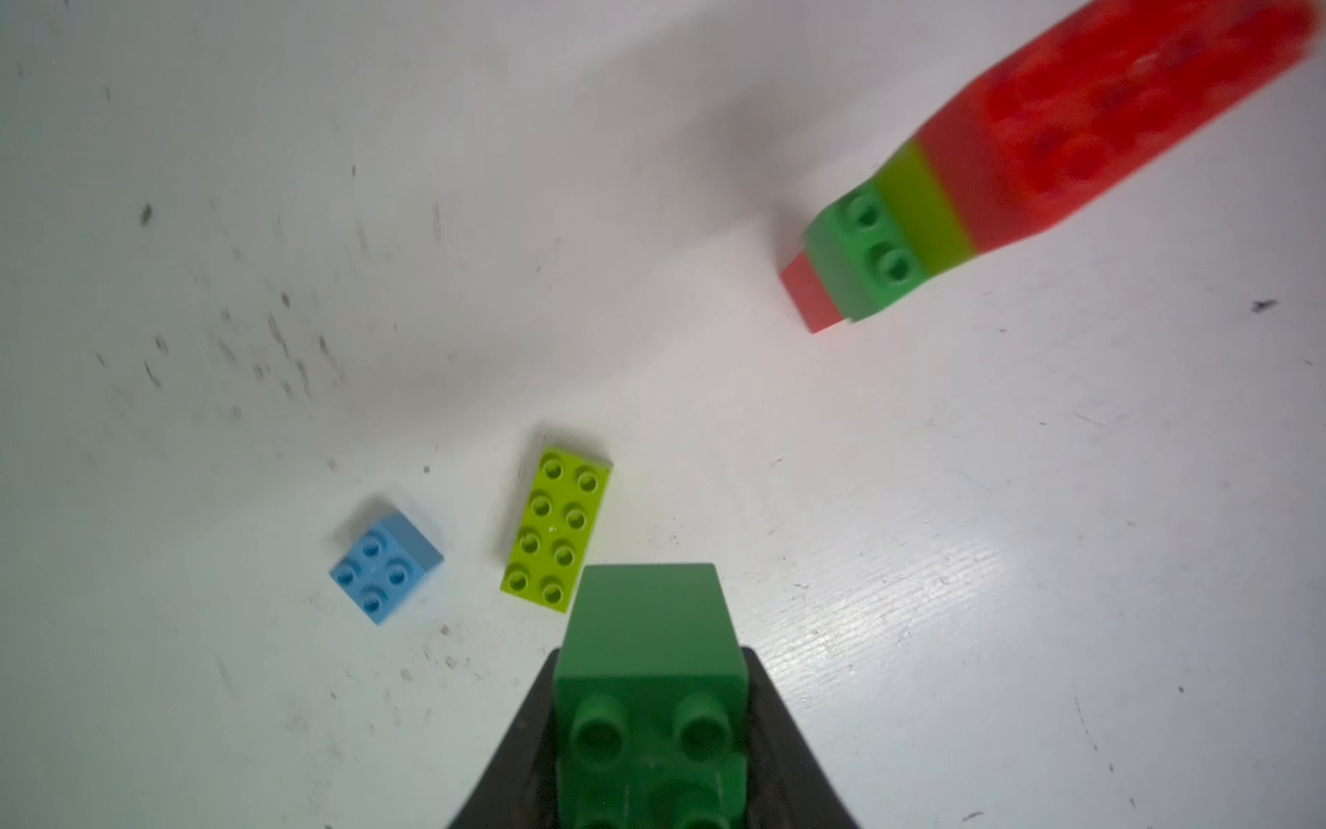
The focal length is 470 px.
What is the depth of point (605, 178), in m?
0.226
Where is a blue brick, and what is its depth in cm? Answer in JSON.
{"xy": [385, 567], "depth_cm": 20.6}
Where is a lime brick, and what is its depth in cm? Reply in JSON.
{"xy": [556, 527], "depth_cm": 20.6}
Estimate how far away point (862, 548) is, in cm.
22.5
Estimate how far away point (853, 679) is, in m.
0.225
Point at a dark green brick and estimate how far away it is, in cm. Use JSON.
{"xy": [650, 631], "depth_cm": 8.5}
